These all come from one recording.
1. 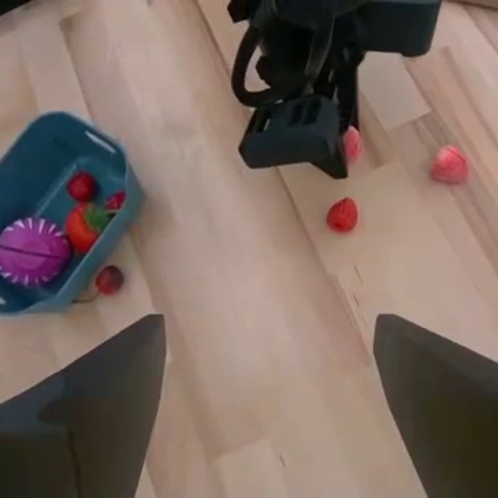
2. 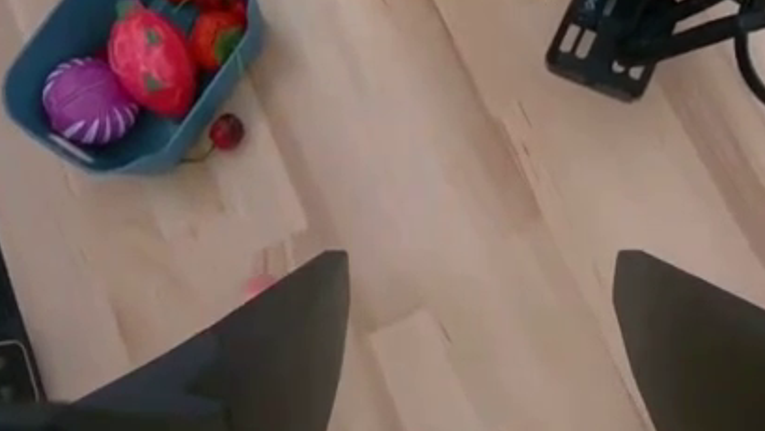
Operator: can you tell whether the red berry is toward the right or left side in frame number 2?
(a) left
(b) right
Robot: (a) left
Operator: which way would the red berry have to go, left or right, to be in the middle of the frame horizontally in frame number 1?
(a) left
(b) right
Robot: (b) right
